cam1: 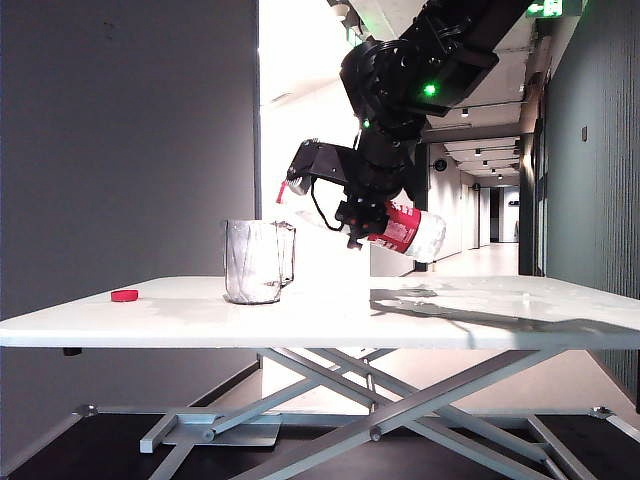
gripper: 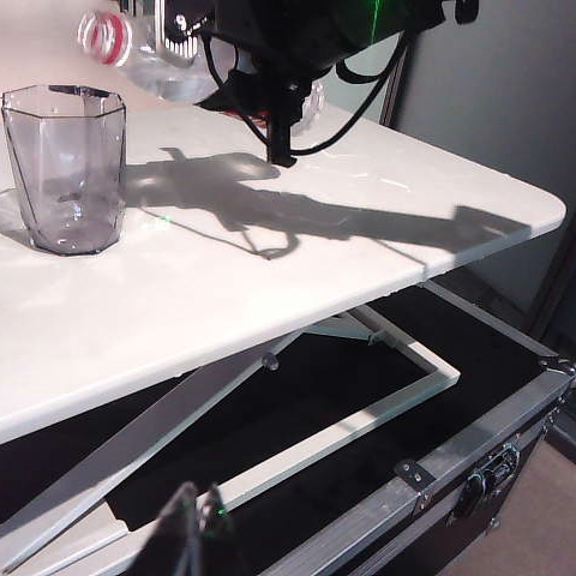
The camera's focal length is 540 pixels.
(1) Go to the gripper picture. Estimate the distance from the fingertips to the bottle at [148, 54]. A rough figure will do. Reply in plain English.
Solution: The bottle at [148, 54] is 14 inches away.
